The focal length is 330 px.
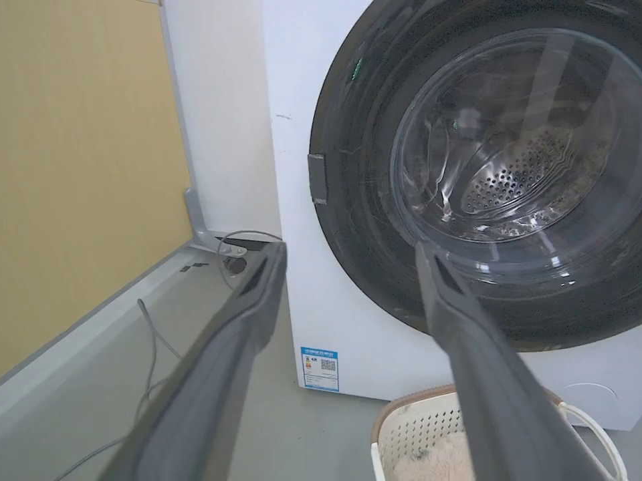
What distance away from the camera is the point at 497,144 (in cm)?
39.4

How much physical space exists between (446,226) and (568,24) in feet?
0.874

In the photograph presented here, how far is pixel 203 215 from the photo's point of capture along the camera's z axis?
1169mm

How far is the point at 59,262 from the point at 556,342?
936 mm

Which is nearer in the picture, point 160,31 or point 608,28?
point 608,28

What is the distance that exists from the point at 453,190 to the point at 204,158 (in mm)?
856

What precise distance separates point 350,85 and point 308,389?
580mm

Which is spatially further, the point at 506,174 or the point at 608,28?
the point at 506,174

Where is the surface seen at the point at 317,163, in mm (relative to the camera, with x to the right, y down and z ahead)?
(-3, -91, 383)

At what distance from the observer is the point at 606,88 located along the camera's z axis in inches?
12.19

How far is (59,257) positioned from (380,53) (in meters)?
0.778

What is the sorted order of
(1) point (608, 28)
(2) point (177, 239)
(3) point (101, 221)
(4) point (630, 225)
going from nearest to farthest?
(1) point (608, 28) < (4) point (630, 225) < (3) point (101, 221) < (2) point (177, 239)

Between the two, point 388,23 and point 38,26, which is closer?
point 388,23

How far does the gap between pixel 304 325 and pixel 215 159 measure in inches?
27.62

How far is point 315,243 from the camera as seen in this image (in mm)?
478

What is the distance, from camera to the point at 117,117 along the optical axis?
80.7cm

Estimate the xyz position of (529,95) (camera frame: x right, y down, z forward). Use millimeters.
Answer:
(240, -169, 344)

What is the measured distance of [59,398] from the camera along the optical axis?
28.13 inches

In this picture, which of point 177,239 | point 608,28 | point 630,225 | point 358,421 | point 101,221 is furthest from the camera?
point 177,239

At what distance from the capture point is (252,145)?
0.999m

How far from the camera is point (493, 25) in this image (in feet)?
0.955

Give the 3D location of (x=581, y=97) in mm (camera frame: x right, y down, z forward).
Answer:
(295, -164, 328)

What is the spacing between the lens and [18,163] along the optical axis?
0.631 m
